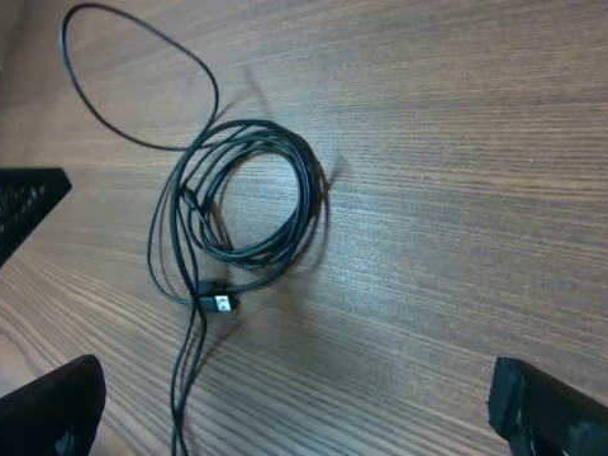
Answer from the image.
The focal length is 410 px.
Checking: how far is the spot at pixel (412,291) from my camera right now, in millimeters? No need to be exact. 234
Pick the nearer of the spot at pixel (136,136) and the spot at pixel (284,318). spot at pixel (284,318)
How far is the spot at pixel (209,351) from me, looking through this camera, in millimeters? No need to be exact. 313
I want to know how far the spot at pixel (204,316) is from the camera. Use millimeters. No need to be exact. 324
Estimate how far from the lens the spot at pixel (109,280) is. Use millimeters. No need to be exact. 411
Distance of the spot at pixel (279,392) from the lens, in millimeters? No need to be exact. 269
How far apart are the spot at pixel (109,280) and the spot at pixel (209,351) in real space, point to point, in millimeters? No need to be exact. 163
